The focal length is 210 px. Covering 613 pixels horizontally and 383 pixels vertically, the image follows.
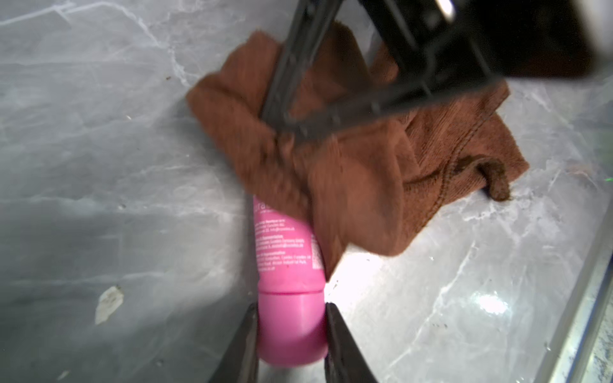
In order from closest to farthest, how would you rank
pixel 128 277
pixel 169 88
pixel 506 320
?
pixel 128 277 → pixel 169 88 → pixel 506 320

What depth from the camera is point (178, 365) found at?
90mm

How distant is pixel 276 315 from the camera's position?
8.5 centimetres

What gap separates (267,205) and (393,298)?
8.8cm

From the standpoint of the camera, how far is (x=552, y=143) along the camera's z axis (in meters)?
0.187

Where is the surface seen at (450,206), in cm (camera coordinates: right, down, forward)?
(10.3, 0.9, 14.4)

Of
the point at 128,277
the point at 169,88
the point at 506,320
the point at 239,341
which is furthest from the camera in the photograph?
the point at 506,320

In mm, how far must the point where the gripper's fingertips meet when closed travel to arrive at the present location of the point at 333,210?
45

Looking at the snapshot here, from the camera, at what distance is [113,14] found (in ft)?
0.376

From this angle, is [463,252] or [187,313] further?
[463,252]

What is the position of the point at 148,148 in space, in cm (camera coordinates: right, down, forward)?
(-7.3, -2.0, 10.5)

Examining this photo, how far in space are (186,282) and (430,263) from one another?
0.136 meters

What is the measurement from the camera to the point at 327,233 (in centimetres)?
9.5

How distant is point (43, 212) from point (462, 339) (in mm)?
220

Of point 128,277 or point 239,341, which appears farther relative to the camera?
point 128,277

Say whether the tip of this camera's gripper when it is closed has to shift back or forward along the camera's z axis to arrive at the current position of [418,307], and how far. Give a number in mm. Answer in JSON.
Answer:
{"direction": "forward", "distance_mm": 28}

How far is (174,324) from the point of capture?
0.305ft

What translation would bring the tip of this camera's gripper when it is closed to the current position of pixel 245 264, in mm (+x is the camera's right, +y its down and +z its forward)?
(-26, -17, 10)

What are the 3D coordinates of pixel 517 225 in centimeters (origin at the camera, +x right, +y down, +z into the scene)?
(16.0, 2.3, 15.6)

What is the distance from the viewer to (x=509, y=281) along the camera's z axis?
143 mm

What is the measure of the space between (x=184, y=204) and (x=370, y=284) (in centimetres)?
10.5

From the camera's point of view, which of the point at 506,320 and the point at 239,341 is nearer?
the point at 239,341

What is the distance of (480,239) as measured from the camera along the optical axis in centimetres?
14.5

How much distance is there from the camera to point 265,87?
0.324 ft

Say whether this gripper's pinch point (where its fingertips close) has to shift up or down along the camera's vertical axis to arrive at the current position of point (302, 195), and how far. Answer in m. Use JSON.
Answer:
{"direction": "up", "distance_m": 0.049}

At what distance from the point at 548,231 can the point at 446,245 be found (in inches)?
3.90
